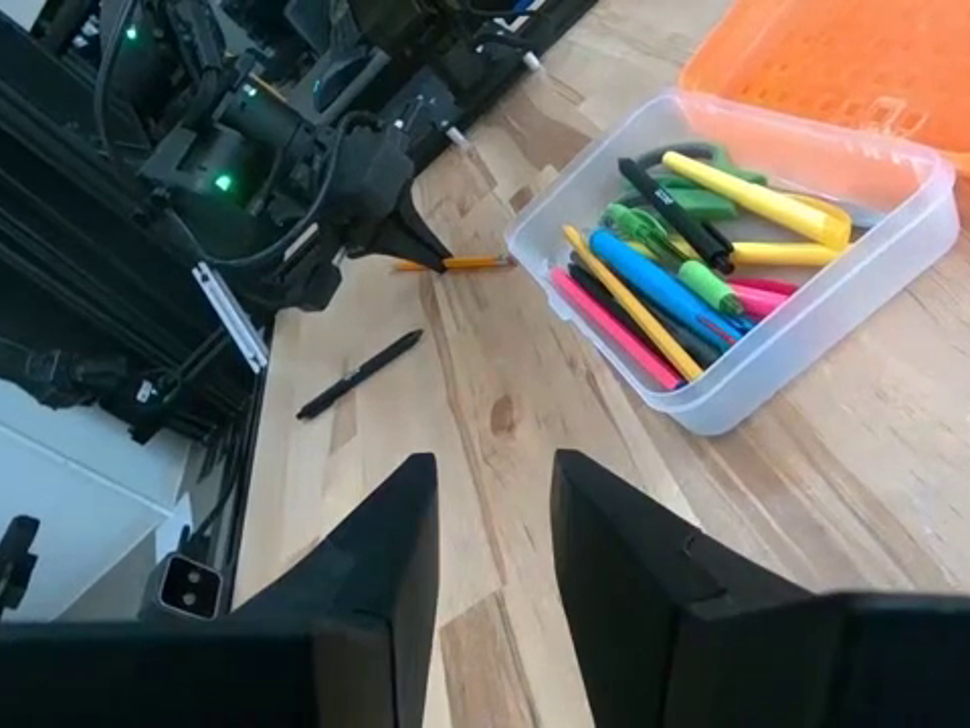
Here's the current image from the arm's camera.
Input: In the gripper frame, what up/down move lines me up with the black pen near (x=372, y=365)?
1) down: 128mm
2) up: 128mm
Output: 1
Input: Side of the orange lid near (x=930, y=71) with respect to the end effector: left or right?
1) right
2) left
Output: 1
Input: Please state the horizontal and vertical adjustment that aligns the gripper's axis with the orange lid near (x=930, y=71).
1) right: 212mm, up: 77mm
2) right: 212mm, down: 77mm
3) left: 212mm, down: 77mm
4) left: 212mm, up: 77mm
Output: 1
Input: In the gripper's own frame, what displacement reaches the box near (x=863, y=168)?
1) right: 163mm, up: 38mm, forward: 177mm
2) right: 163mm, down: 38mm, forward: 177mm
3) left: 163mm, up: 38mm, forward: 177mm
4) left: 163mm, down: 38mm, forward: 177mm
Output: 1
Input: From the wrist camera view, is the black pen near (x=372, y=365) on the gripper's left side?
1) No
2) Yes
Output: 2
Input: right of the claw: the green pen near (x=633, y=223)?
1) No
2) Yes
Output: 2
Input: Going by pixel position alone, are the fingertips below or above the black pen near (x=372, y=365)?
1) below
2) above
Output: 1
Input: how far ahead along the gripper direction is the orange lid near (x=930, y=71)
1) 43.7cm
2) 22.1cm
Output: 2
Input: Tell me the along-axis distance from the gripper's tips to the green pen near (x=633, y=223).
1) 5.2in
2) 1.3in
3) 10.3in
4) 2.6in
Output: 3
